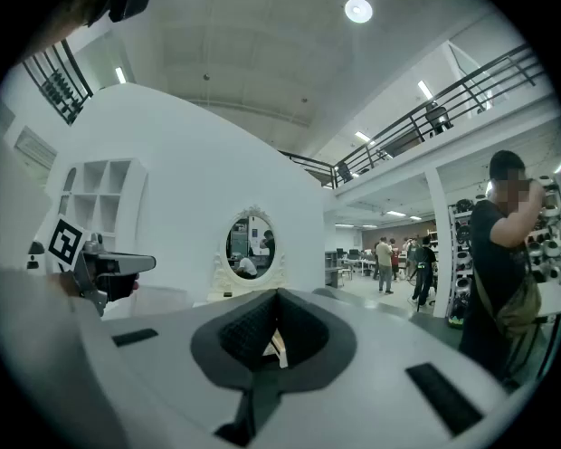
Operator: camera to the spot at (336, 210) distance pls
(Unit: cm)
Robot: The camera sees the spot at (336, 210) at a depth of 418.4 centimetres.
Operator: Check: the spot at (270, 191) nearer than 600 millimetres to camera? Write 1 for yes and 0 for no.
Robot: 0
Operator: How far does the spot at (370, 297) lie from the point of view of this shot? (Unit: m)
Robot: Relative to the camera, the spot at (370, 297) sits at a depth of 3.076 metres.
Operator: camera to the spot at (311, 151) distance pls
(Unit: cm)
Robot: In camera coordinates, the spot at (311, 151) has a depth of 498.1 centimetres.
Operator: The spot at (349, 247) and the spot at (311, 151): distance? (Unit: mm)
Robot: The straight-line distance between the spot at (349, 247) and the spot at (311, 151) is 4575 millimetres.
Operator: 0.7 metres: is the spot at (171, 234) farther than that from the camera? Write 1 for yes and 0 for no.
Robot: 1
